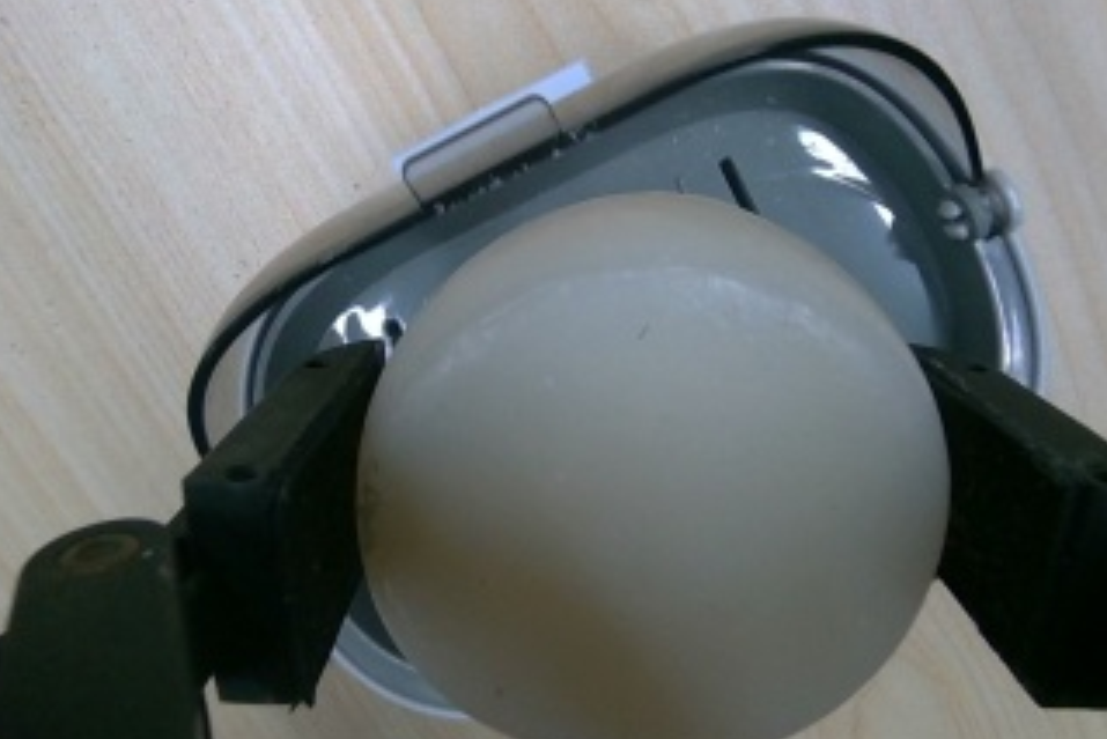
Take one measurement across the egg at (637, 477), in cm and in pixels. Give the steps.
True span ≈ 6.2 cm
Edges: (359, 477), (949, 477)
Span in the image = 949 - 359 = 590 px
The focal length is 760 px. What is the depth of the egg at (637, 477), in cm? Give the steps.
Depth = focal length × true span / span in the image = 760 × 6.2 / 590 = 8.0 cm
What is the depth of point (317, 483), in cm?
7.3
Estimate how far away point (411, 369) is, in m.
0.077
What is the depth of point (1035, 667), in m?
0.071
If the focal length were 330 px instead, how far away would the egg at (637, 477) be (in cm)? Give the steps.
Depth = focal length × true span / span in the image = 330 × 6.2 / 590 = 3.5 cm
